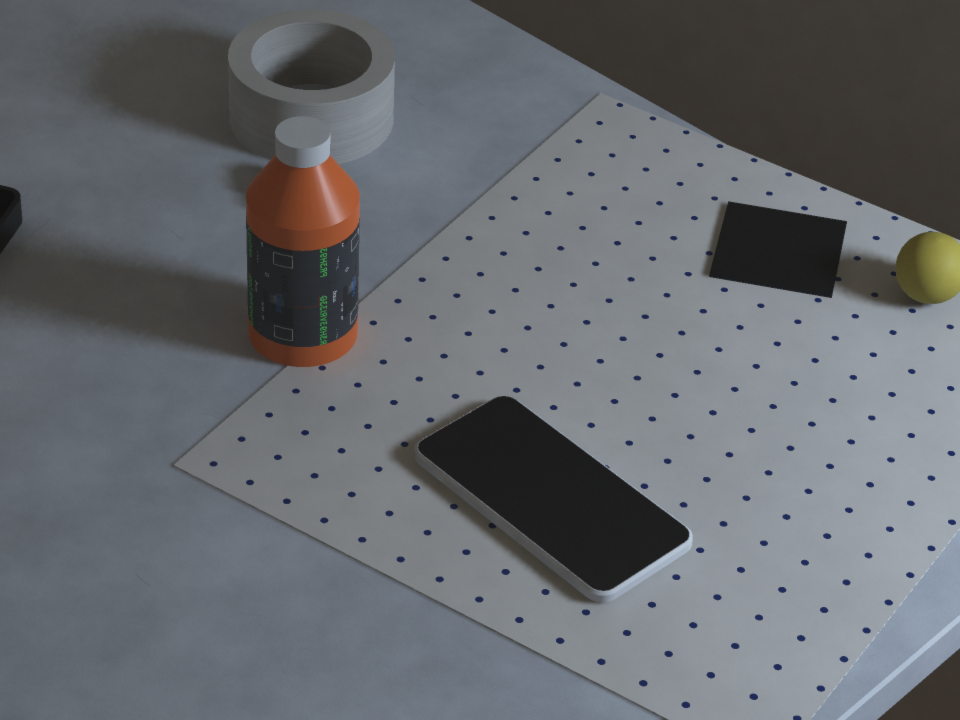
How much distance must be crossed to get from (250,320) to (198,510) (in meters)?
0.141

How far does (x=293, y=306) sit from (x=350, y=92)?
0.207 meters

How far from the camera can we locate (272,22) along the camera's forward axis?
1.714 meters

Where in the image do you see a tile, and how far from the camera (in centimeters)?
(778,249), 162.9 centimeters

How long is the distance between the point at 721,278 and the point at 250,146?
311 mm

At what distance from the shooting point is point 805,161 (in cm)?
202.0

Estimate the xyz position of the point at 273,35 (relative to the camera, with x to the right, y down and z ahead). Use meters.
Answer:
(-0.131, -0.206, 1.712)

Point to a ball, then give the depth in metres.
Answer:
(929,267), 1.570 metres

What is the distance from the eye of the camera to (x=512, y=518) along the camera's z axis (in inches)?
56.44

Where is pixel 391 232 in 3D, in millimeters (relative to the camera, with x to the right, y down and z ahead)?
(-54, -77, 1632)

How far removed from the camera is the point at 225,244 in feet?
5.305

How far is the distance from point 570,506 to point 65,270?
1.164 feet

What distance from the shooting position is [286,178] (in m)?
1.467

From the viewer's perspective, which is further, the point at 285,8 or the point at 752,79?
the point at 752,79

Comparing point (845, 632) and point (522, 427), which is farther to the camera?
point (522, 427)

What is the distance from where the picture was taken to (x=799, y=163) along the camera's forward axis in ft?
6.647

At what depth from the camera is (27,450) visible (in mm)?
1472

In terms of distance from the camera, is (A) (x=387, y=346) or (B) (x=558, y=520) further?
(A) (x=387, y=346)

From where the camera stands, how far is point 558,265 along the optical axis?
1613 millimetres
